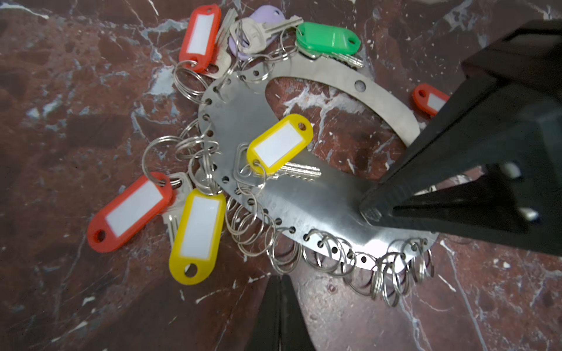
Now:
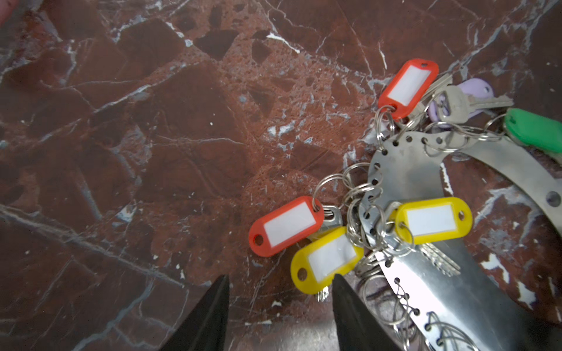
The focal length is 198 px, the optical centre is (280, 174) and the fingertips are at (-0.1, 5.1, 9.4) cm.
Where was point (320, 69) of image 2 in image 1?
[81, 30]
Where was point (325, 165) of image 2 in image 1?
[112, 131]
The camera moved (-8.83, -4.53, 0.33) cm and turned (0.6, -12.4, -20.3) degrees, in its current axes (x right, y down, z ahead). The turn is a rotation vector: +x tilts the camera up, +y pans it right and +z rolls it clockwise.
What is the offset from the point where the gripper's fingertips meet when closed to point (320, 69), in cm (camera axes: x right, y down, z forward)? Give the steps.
Match in image 1: (81, 30)
Lens distortion: small
Corrected for the turn = (81, 30) rotated by (-0.6, 12.4, 20.3) degrees = (202, 8)
Shift in x = 202 - 320 = -118 px
Pixels from centre = 202 - 280 = -78 px
Depth = (focal length × move right - pixels from centre × move ahead) / shift = (198 × (-8.83) - (-78) × 0.33) / (-118) = (-1748.34 - (-25.74)) / (-118) = -1722.6 / (-118) = 14.6 cm
Right of the camera ≈ 3.0 cm
Down from the camera ≈ -7.3 cm
From the fingertips = (right, down, depth) - fingertips = (3.0, -7.3, 14.6) - (-0.1, 5.1, 9.4) = (3.1, -12.4, 5.2) cm
Would closing now pinch that exact spot? no
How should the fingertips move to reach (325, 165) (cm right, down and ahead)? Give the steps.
Match in image 1: (112, 131)
Lens distortion: small
Corrected for the turn = (112, 131) rotated by (-0.6, 12.4, 20.3) degrees = (195, 97)
Shift in x = 195 - 325 = -130 px
Pixels from centre = 195 - 280 = -85 px
Depth = (focal length × move right - pixels from centre × move ahead) / shift = (198 × (-8.83) - (-85) × 0.33) / (-130) = (-1748.34 - (-28.05)) / (-130) = -1720.29 / (-130) = 13.2 cm
Right of the camera = (x - centre x) × depth / focal length = (325 - 280) × 13.2 / 198 = 3.0 cm
Down from the camera = (y - centre y) × depth / focal length = (165 - 174) × 13.2 / 198 = -0.6 cm
From the fingertips = (right, down, depth) - fingertips = (3.0, -0.6, 13.2) - (-0.1, 5.1, 9.4) = (3.1, -5.7, 3.8) cm
Would closing now pinch that exact spot? no
